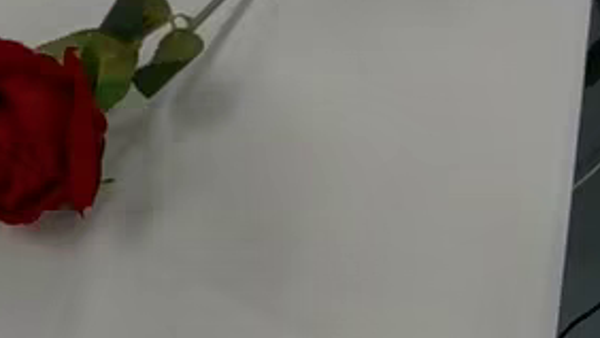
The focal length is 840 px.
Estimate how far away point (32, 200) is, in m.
0.348
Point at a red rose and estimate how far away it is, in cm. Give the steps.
Location: (13, 132)
Edge pixels: (5, 42), (37, 217)
Apparent size = sqrt((37 - 5)^2 + (217 - 42)^2) = 178 px
True size ≈ 7.6 cm
Depth = focal length * true size / apparent size = 840 * 7.6 / 178 = 35.9 cm
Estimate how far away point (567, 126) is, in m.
0.564
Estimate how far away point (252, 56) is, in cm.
50.0
